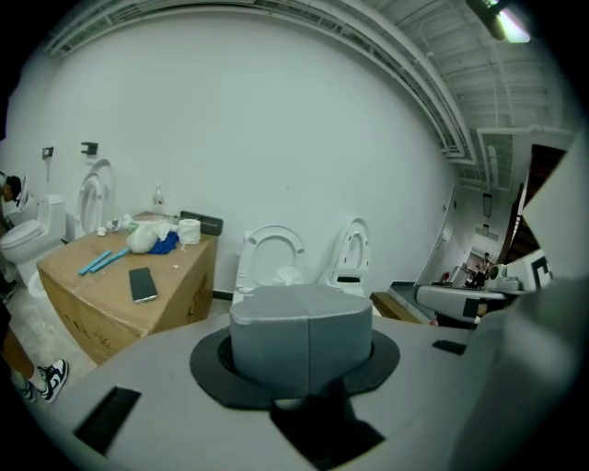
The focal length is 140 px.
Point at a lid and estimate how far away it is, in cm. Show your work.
Pixel: (272, 247)
Endpoints: (239, 263), (303, 246)
Span in the image = √((303 - 239)² + (263 - 246)²) = 66 px
Real span ≈ 36.0 cm
Distance from the camera = focal length · real span / span in the image = 140 · 36.0 / 66 = 76.4 cm
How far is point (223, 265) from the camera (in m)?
0.993
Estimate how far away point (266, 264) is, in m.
0.753
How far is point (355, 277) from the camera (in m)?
1.133
